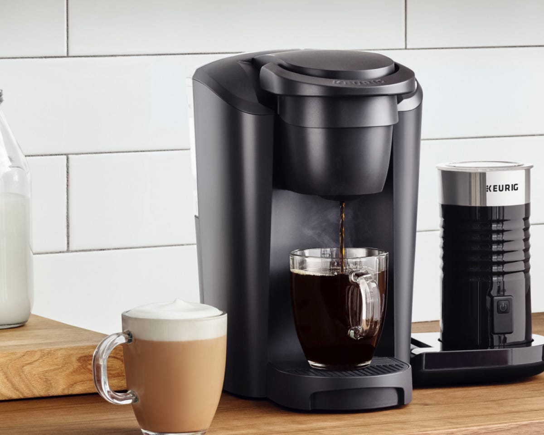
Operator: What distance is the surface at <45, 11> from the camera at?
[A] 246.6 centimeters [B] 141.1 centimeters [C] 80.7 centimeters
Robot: [B] 141.1 centimeters
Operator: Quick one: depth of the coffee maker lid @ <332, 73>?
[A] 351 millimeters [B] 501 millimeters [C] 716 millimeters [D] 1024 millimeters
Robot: [D] 1024 millimeters
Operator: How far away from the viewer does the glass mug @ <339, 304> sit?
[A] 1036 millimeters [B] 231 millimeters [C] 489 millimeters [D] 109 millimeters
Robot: [A] 1036 millimeters
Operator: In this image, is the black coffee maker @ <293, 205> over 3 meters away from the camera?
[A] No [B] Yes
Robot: [A] No
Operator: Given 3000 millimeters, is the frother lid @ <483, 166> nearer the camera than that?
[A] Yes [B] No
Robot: [A] Yes
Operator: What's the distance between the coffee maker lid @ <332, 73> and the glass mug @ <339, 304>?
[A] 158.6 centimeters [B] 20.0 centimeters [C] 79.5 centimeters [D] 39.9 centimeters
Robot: [B] 20.0 centimeters
